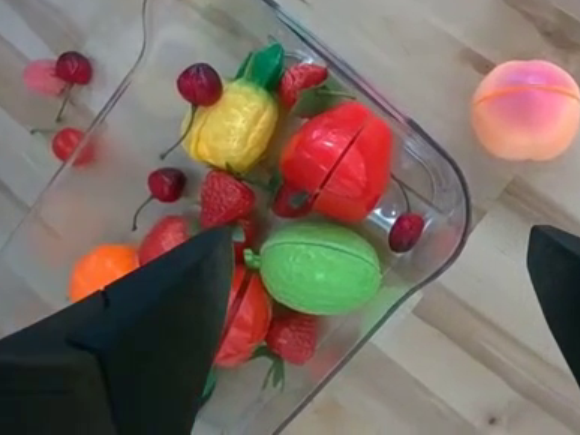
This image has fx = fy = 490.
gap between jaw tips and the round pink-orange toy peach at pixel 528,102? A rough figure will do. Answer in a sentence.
It measures 6 inches.

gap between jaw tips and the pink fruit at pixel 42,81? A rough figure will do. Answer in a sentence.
It measures 13 inches.

